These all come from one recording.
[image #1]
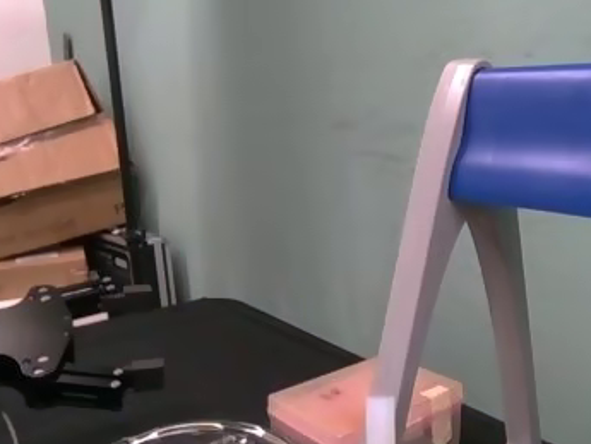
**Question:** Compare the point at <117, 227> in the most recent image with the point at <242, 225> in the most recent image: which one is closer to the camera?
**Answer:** point at <242, 225> in the most recent image

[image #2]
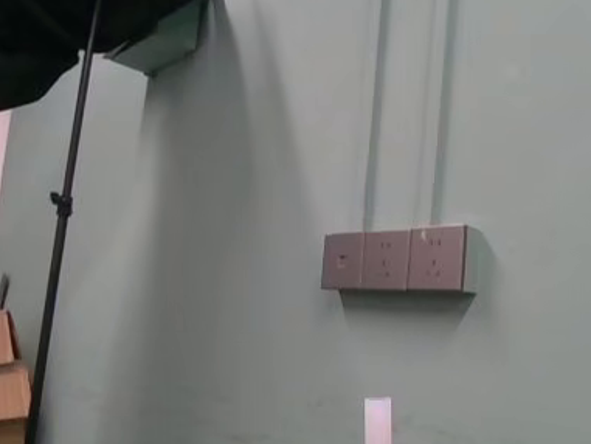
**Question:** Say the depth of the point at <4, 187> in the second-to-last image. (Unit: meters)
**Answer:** 1.70

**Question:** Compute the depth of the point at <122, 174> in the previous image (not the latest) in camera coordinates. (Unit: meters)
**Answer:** 1.25

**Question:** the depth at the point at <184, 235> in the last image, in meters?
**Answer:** 1.37

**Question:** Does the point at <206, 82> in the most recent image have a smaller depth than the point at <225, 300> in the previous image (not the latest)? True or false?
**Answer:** False.

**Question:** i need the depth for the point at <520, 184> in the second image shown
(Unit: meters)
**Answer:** 0.76

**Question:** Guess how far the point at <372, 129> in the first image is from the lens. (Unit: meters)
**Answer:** 1.03

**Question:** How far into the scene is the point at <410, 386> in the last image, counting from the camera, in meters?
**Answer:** 0.83

